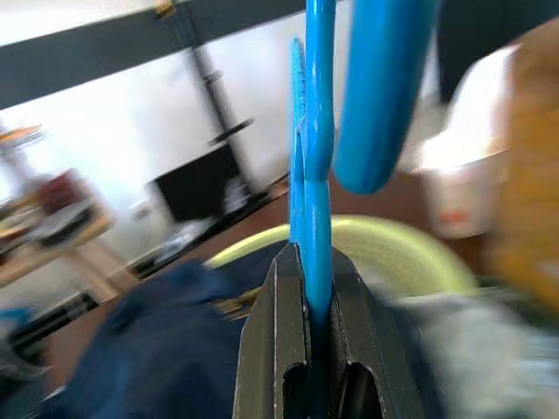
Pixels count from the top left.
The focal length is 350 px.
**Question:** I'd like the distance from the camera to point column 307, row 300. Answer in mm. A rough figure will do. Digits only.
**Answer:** 78

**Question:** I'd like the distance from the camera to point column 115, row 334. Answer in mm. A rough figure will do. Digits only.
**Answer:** 303

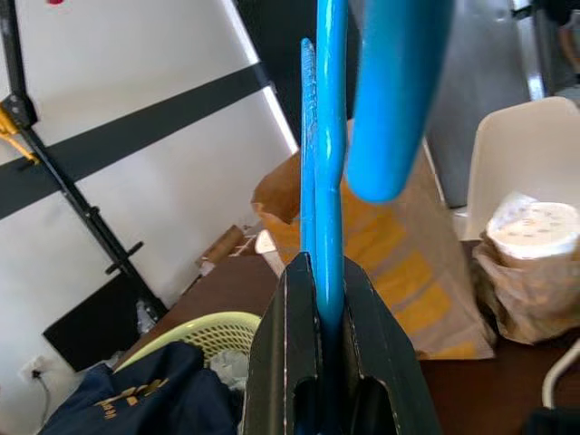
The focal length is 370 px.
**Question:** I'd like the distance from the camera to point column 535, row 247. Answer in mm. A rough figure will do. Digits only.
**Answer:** 317

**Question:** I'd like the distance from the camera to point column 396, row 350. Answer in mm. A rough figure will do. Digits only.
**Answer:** 70

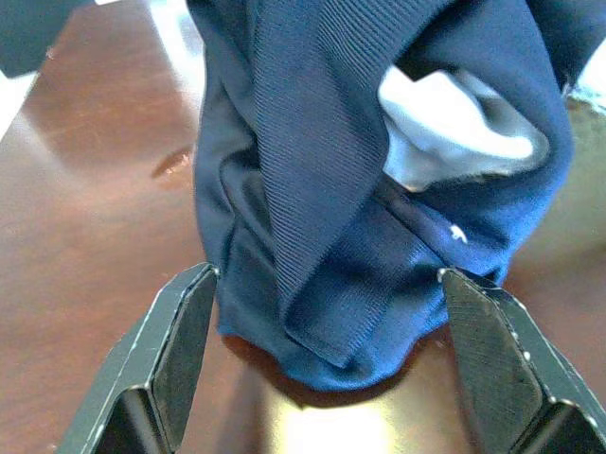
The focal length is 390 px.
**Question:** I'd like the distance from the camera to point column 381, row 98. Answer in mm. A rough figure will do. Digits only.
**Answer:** 86

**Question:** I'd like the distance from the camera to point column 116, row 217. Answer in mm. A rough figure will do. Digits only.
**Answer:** 205

